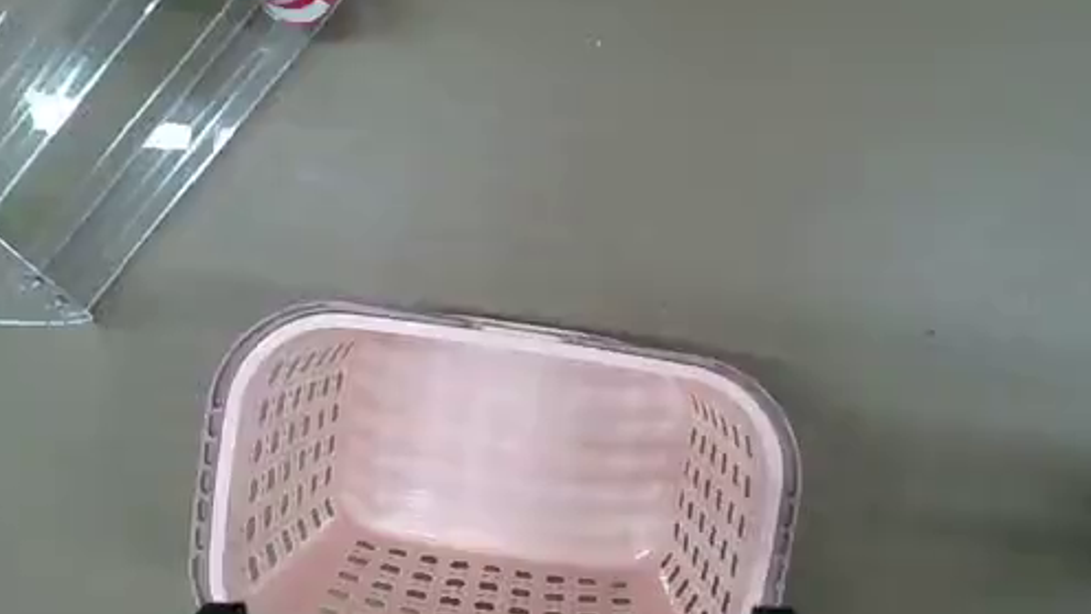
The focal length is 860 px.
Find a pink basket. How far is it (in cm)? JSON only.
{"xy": [474, 511], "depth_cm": 60.3}
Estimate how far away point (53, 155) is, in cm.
57.7
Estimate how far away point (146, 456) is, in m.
0.61
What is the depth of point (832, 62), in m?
0.57
